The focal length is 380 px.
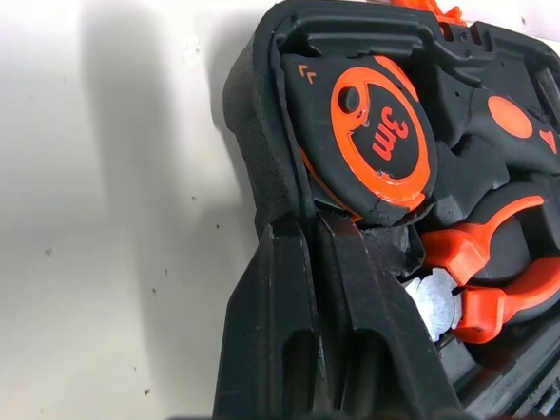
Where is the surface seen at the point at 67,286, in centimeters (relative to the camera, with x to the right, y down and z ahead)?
(-5.0, 1.8, 8.7)

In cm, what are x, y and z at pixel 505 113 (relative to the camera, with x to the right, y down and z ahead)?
(9.3, -4.0, 15.3)

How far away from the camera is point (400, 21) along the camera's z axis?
129 millimetres

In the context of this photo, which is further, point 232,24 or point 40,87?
point 232,24

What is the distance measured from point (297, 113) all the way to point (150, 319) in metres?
0.065

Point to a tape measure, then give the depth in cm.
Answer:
[381,133], 10.4 cm

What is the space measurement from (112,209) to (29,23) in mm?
52

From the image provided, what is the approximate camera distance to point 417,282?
11.7 cm

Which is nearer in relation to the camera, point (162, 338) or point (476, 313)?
point (162, 338)

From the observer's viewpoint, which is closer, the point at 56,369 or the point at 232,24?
the point at 56,369

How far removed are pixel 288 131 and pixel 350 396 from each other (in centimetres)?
6.0

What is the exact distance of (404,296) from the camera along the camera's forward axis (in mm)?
67

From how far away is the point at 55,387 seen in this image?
3.26 inches

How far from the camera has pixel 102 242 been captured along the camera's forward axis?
0.093m

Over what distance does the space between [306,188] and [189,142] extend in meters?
0.040

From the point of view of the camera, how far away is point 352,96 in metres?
0.099

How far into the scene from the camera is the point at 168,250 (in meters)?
0.100

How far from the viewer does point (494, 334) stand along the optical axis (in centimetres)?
12.5
